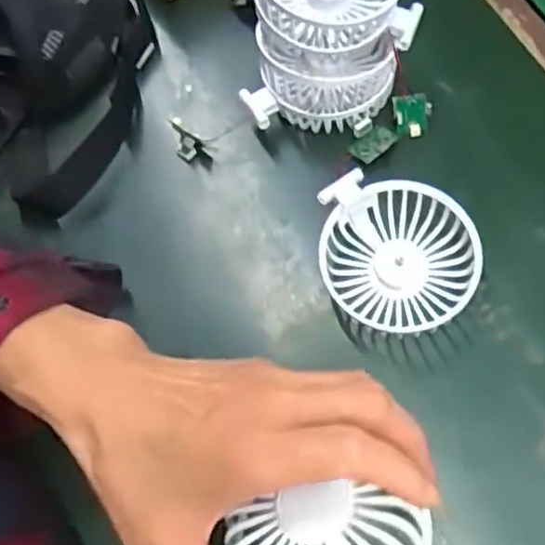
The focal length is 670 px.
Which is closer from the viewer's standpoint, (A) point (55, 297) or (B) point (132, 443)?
(B) point (132, 443)

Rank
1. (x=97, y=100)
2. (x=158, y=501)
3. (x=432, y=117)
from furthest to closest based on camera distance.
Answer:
(x=97, y=100) > (x=432, y=117) > (x=158, y=501)

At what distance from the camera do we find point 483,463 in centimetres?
36.5

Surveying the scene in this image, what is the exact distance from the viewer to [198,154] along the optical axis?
1.476 feet

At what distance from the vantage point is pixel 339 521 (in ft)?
0.944

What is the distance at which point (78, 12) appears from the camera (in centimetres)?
46.7

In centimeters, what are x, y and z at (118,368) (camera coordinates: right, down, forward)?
(-6.8, 4.1, 31.8)

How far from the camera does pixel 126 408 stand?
30.3cm

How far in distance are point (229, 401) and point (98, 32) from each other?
311 millimetres

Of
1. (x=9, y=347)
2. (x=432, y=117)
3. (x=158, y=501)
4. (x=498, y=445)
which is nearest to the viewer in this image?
(x=158, y=501)

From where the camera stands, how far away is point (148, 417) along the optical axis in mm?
298

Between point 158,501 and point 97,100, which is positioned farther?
point 97,100

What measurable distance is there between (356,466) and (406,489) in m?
0.025

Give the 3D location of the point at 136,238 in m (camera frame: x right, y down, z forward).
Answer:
(-0.087, -0.025, 0.444)

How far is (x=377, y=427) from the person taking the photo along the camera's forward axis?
287mm

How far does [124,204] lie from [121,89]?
0.089 m

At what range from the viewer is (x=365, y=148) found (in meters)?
0.426

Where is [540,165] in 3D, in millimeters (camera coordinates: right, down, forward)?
(172, -69, 410)

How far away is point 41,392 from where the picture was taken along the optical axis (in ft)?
1.025

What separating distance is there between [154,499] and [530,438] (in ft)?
0.655

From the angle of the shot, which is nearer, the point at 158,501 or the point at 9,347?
the point at 158,501

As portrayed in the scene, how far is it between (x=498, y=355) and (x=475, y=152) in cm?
12.8

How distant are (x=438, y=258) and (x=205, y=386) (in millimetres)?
168
